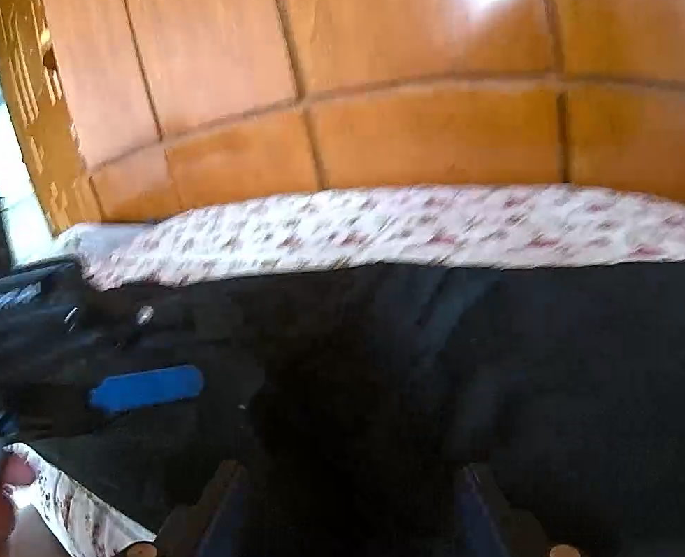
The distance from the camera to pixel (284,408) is 8.9 in.
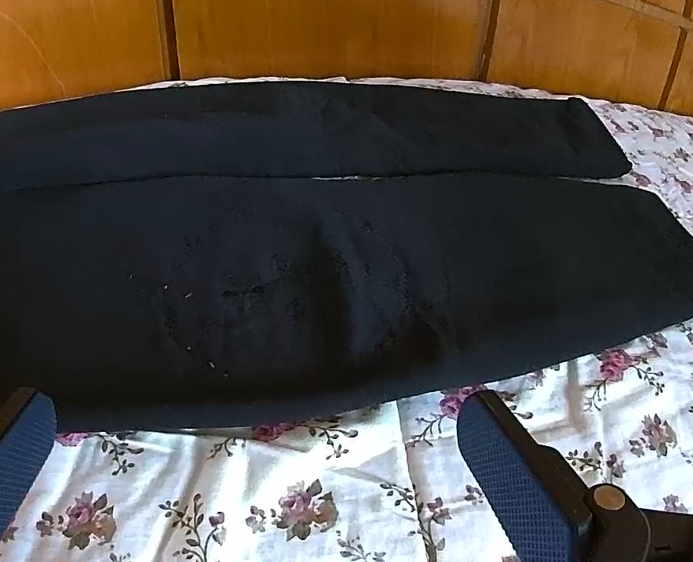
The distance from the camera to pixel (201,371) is 8.6 in.
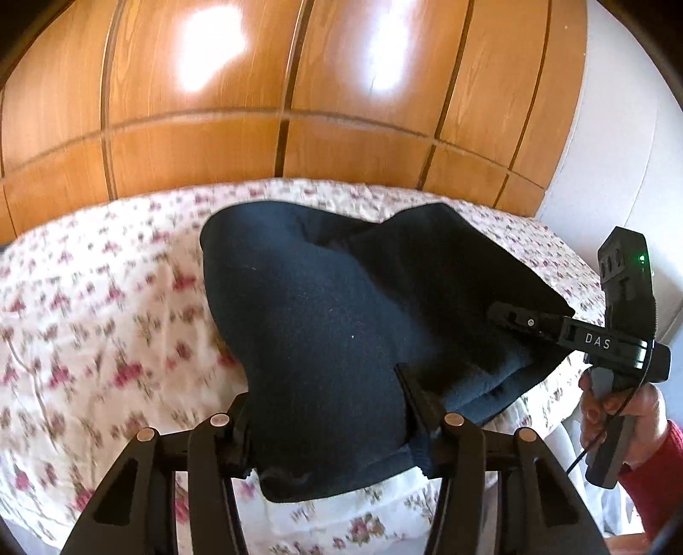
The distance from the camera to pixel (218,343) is 8.3 in.
